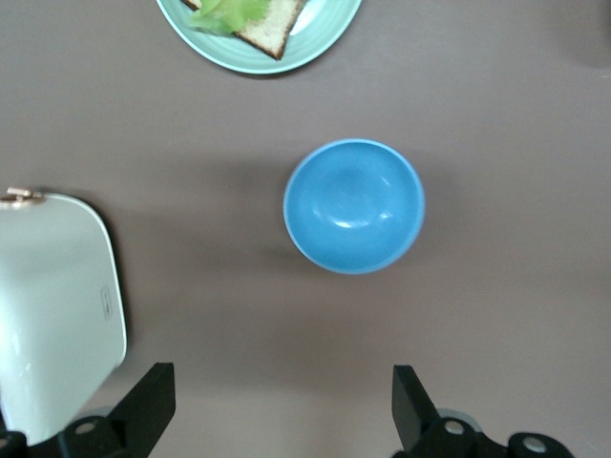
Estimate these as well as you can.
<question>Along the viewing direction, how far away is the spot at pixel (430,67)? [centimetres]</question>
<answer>36.2 cm</answer>
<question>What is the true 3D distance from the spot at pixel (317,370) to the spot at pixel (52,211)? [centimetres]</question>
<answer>35.8 cm</answer>
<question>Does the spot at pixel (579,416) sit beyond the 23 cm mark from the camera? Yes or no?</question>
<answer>yes</answer>
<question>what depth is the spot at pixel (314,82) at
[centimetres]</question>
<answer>37.0 cm</answer>
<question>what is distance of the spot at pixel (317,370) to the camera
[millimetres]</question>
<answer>485 mm</answer>
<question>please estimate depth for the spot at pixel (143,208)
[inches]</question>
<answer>16.5 in</answer>
